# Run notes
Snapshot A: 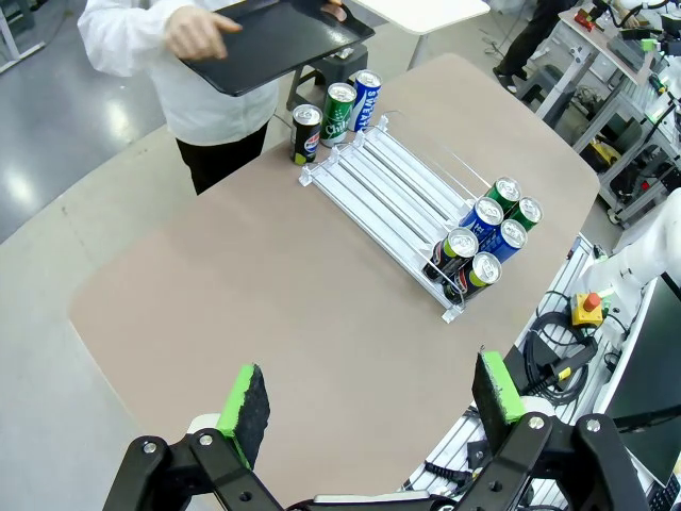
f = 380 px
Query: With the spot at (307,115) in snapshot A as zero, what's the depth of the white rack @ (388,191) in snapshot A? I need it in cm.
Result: That's about 10.3 centimeters.
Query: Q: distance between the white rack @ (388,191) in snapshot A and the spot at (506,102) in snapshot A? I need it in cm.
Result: I'd say 53.2 centimeters.
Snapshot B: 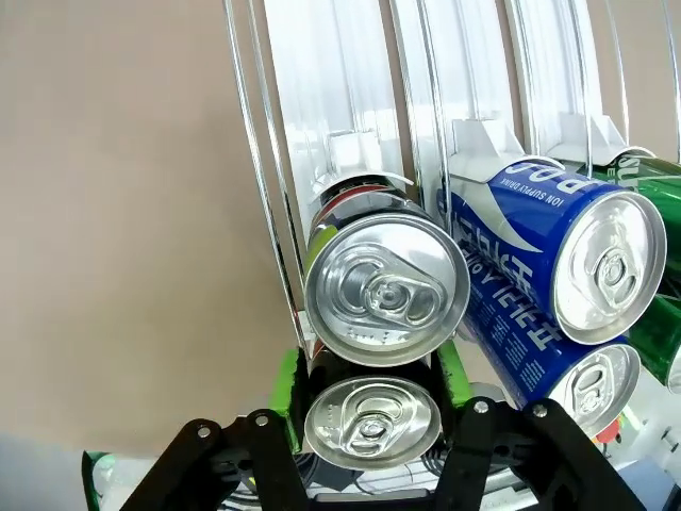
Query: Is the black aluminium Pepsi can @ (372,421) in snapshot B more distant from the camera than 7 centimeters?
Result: yes
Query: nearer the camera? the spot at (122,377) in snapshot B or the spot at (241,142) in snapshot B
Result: The spot at (241,142) in snapshot B is nearer.
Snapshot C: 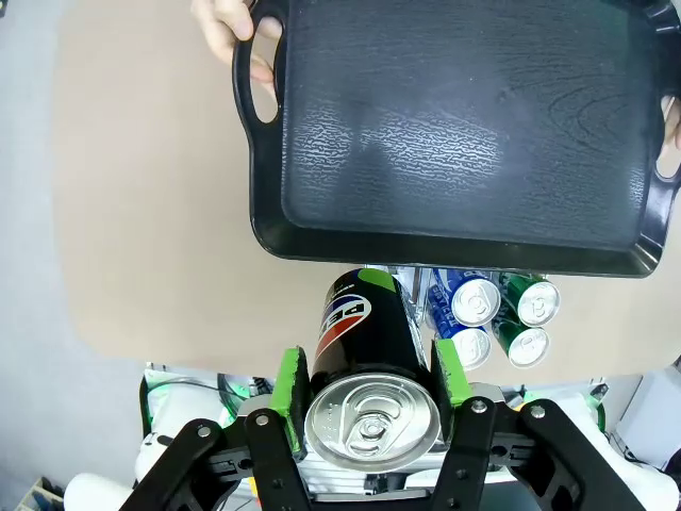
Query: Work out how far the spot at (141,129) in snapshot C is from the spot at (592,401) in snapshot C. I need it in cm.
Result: The distance is about 105.0 centimeters.
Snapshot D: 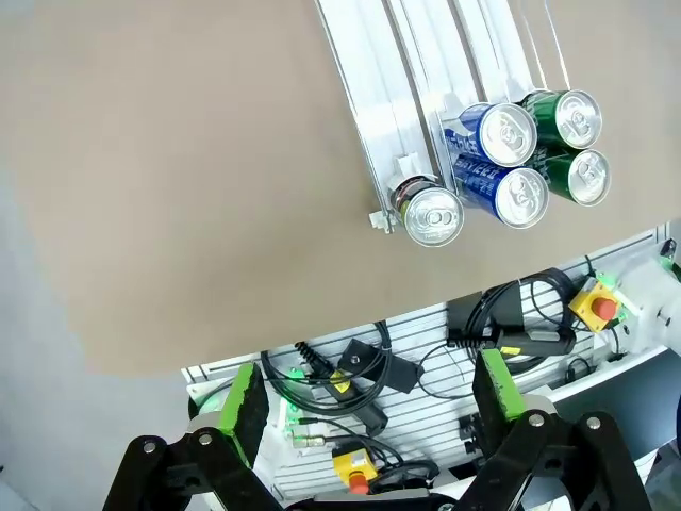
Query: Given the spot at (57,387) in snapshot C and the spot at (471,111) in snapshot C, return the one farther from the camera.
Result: The spot at (57,387) in snapshot C is further.
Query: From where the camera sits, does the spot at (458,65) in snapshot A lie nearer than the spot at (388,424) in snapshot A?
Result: no
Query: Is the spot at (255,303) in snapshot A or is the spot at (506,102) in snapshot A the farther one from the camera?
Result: The spot at (506,102) in snapshot A, I'd say.
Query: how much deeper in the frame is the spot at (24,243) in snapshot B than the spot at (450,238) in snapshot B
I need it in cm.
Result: Close to 11.6 centimeters.
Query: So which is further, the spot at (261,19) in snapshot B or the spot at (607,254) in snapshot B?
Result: The spot at (261,19) in snapshot B sits farther back.
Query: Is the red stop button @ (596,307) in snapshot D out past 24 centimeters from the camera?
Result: yes
